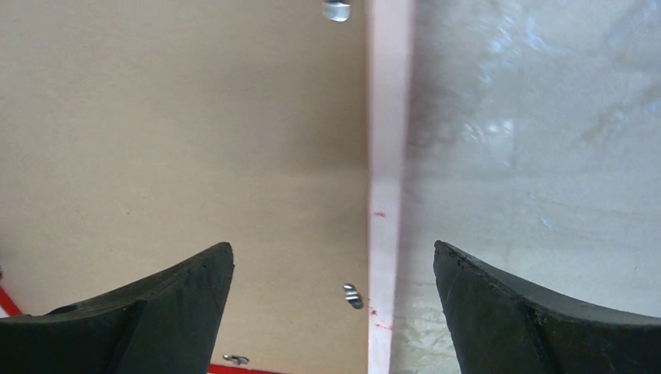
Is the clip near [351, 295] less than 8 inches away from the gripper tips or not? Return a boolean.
True
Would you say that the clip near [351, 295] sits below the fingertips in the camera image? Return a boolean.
True
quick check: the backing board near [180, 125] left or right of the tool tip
left
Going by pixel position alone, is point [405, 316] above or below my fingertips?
Below
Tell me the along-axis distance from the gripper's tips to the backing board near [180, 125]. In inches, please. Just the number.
3
